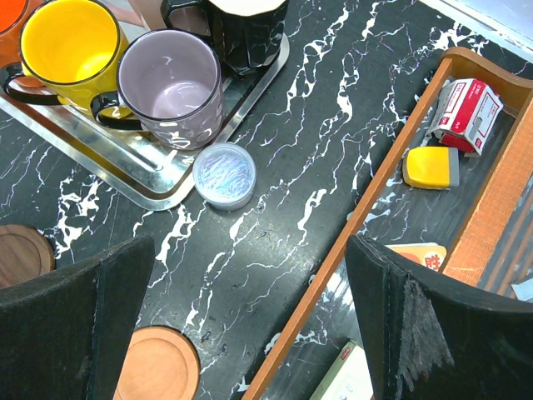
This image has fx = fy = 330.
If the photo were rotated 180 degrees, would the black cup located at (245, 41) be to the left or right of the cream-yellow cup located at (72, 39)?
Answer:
left
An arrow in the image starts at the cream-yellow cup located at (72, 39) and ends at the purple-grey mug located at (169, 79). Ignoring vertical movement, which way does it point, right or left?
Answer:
right
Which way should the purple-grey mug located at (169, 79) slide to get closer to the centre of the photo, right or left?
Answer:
right
